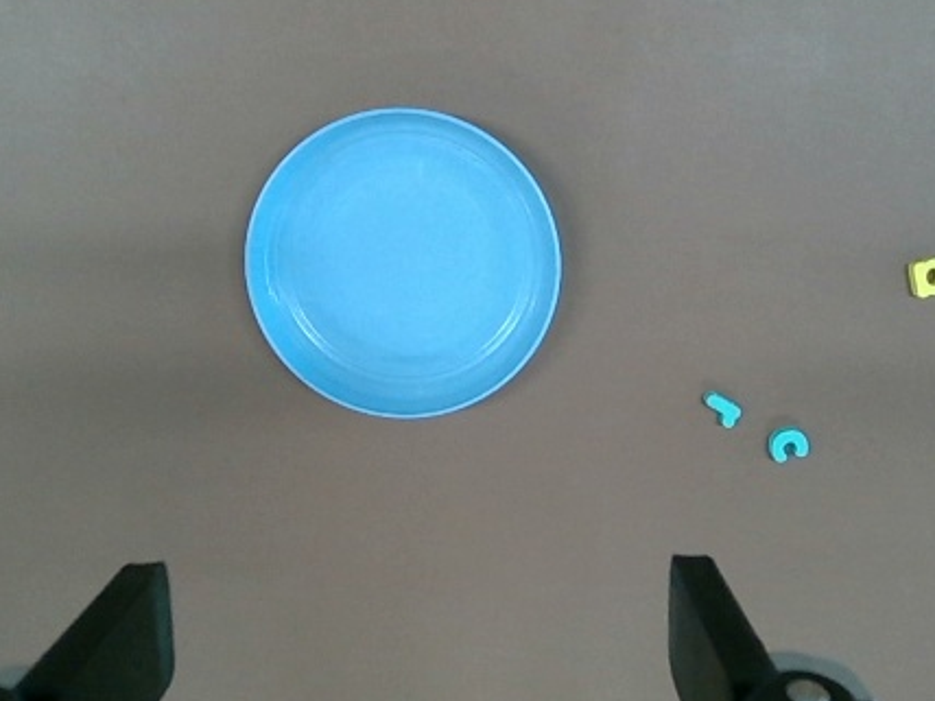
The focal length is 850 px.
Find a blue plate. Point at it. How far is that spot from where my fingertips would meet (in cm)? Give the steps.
Where the fingertips would meet: pixel (425, 580), depth ≈ 16.4 cm
Blue plate: pixel (400, 252), depth ≈ 54.8 cm
Forward = object depth − fingertip depth = 54.8 − 16.4 = 38.4 cm
Right of the fingertips ≈ -4.0 cm
Down from the fingertips ≈ -6.8 cm
Total distance = √(forward² + right² + down²) = √(38.4² + (-4.0)² + (-6.8)²) = 39.2 cm
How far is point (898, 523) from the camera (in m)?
0.58
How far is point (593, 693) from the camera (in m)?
0.61
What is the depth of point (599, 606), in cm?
59.8
